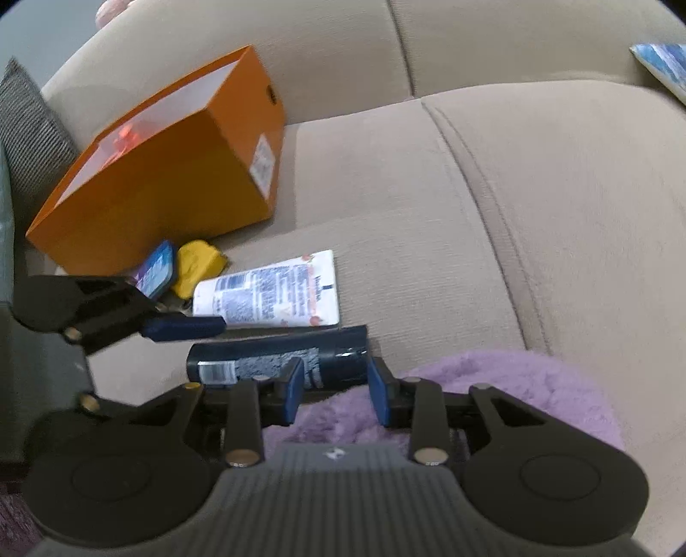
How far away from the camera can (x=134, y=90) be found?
314 mm

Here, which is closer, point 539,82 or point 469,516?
point 469,516

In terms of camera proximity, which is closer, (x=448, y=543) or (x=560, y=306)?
(x=448, y=543)

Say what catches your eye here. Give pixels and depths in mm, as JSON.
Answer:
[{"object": "orange box", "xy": [162, 172], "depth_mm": 201}]

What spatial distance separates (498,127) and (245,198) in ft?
0.83

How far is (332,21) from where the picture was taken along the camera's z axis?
0.28m

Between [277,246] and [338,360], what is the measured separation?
0.13 metres

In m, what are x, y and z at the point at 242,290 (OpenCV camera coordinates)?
(-0.070, -0.004, 0.217)

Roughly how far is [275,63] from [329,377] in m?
0.38

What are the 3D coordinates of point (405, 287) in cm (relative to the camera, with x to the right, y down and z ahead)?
(4.1, -0.6, 21.7)

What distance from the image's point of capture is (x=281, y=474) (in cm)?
5.4

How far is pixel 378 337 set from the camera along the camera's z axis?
206 mm

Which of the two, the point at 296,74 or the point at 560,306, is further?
the point at 296,74

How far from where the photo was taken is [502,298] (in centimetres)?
19.7

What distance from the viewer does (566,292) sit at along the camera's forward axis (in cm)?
18.6

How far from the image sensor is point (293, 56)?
1.042 ft

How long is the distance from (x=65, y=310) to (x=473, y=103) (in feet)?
1.31

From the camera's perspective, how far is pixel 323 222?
25.9 centimetres
